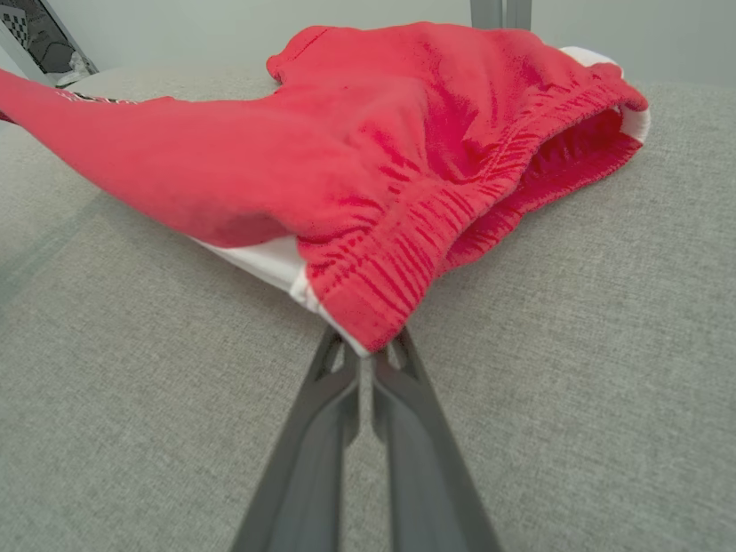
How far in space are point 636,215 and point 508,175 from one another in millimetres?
75

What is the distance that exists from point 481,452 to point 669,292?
0.094 metres

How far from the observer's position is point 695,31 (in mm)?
466

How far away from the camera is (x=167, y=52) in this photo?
34.53 inches

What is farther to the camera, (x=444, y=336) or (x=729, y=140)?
(x=729, y=140)

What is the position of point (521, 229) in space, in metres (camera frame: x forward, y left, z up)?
(0.199, -0.068, 0.021)

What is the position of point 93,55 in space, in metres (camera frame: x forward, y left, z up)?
(1.004, 0.653, 0.526)

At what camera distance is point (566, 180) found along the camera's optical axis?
0.659 ft

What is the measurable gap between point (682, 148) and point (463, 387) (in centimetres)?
16.6

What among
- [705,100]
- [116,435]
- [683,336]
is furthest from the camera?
[705,100]

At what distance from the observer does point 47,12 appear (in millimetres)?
950

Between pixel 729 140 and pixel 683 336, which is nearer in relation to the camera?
pixel 683 336

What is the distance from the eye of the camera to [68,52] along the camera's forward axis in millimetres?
1038

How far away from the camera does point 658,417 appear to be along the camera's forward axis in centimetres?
14.1

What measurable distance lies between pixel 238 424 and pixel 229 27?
790 mm

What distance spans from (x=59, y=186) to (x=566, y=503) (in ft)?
1.271

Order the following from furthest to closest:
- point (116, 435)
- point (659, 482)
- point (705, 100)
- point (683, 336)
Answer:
1. point (705, 100)
2. point (116, 435)
3. point (683, 336)
4. point (659, 482)

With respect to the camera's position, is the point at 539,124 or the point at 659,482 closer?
the point at 659,482

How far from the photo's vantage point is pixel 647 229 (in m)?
0.186

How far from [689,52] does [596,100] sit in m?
0.438

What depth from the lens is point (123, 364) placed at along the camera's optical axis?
20.2 cm

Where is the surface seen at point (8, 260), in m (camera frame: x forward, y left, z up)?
(0.284, 0.245, 0.010)

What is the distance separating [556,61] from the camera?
18.4 cm
